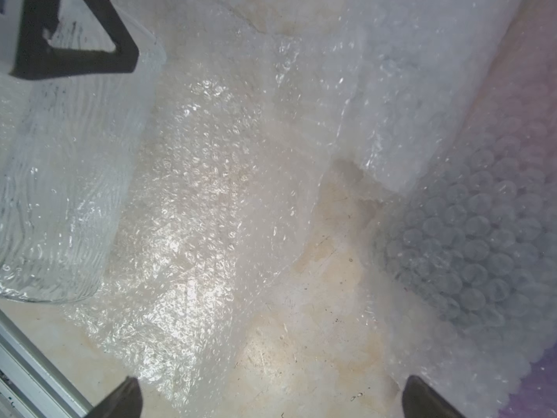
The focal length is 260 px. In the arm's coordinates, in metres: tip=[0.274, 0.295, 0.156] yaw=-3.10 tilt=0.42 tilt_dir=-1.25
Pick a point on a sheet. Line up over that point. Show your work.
Sheet: pixel (206, 187)
Going straight down, the gripper lands at: (295, 278)
Offset right in the image ≈ -0.080 m
Offset up in the image ≈ 0.076 m
Image right, in the arm's axes = (cos(yaw), sin(yaw)) = (cos(-3.10), sin(-3.10)) = (-0.999, -0.042)
Image up, in the arm's axes = (-sin(yaw), cos(yaw)) = (0.042, -0.999)
Move = offset right × image right + offset up × image up = -0.080 × (-0.999, -0.042) + 0.076 × (0.042, -0.999) = (0.083, -0.073) m
New position = tip + move = (0.274, 0.295) + (0.083, -0.073) = (0.357, 0.222) m
Length of the move = √(0.083² + (-0.073)²) = 0.111 m
Lined up to begin with (within 0.02 m)? 0.111 ≥ 0.02, so no
